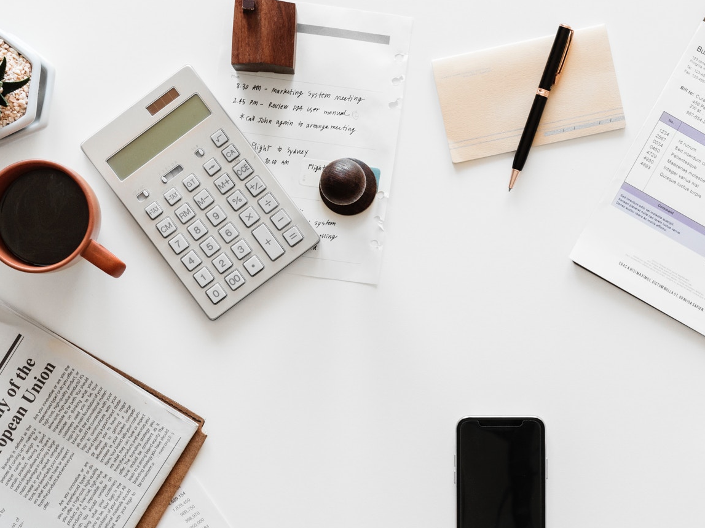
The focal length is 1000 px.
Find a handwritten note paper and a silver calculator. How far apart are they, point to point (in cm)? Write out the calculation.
Handwritten note paper: at (334, 127), depth ≈ 80.3 cm
Silver calculator: at (200, 193), depth ≈ 78.3 cm
Gap across the image ≈ 11.7 cm
Depth gap = 80.3 - 78.3 = 2.0 cm
Straight-line distance = √(gap across the image² + depth gap²) = √(11.7² + 2.0²) = 11.9 cm
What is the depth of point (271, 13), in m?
0.775
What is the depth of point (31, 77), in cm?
76.6
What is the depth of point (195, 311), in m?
0.806
